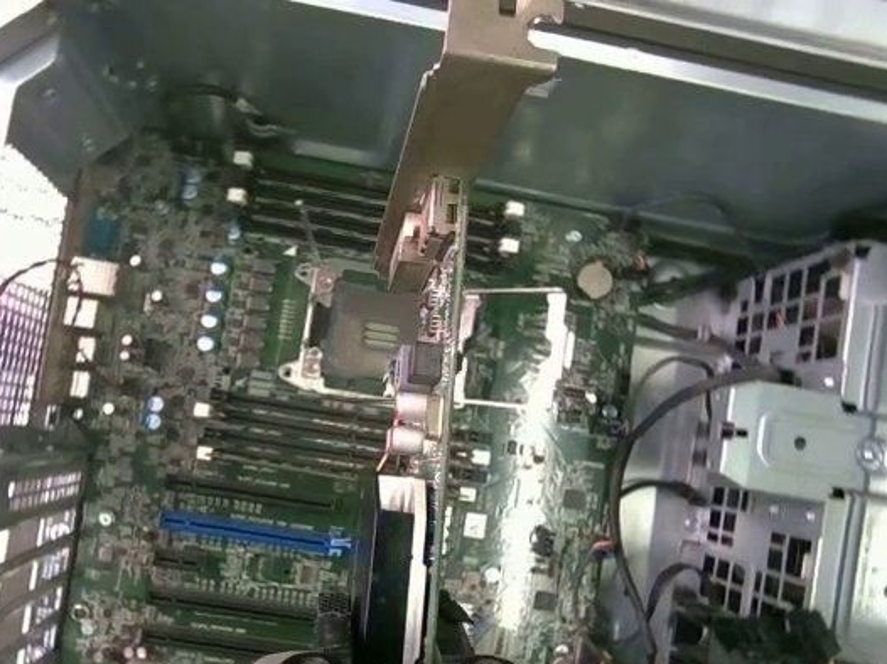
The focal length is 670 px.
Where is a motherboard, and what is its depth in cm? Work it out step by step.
Pixel: (241, 358)
Edges: (79, 422), (613, 447)
Span in pixels = √((613 − 79)² + (447 − 422)²) = 535 px
True span ≈ 29.2 cm
Distance from the camera = focal length × true span ÷ span in pixels = 670 × 29.2 ÷ 535 = 36.6 cm
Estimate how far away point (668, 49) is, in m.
0.225
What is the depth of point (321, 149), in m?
0.358
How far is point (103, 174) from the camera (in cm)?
33.3
